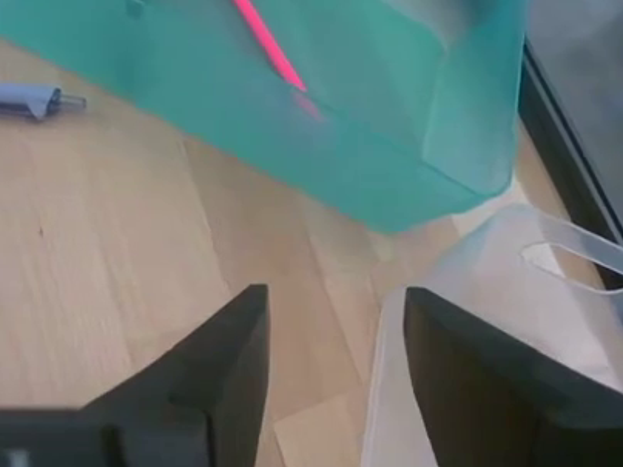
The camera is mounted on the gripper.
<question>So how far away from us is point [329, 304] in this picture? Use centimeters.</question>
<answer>24.1</answer>
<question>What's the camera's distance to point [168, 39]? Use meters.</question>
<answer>0.188</answer>
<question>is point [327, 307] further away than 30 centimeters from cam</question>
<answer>No.</answer>
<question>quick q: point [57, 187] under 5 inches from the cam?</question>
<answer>No.</answer>
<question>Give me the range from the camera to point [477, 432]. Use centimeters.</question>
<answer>7.6</answer>
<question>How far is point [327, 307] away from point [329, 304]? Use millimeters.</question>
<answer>2</answer>
